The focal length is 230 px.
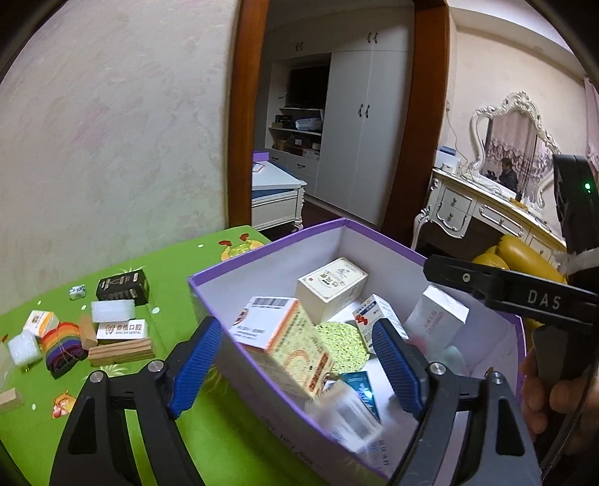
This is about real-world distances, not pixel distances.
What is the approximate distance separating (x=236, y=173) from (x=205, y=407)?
43.0 centimetres

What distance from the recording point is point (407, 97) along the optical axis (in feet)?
4.225

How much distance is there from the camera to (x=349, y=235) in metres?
0.331

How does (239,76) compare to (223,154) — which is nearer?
(239,76)

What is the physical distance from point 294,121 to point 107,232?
2608 millimetres

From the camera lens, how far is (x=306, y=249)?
0.302 m

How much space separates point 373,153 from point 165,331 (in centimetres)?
195.7

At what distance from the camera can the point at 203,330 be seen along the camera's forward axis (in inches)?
3.78

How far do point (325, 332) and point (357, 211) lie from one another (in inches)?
77.64

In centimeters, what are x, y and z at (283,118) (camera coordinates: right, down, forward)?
(-16.0, -170.7, 246.5)

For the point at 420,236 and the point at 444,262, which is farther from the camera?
the point at 420,236

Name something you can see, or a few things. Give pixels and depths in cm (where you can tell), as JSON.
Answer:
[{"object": "green table", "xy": [157, 262], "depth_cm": 37.3}, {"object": "purple-rimmed white box", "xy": [262, 254], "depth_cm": 24.4}, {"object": "blurred white carton", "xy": [348, 415]}, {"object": "black box", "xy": [122, 286], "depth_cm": 25.9}]

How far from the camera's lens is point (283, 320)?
0.161m

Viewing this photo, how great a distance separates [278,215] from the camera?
1.646 m

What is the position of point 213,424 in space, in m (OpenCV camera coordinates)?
(-0.084, 0.169, 0.172)

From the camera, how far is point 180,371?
6.7cm

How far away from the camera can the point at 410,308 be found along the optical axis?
0.293m

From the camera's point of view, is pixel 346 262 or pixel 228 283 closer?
pixel 228 283
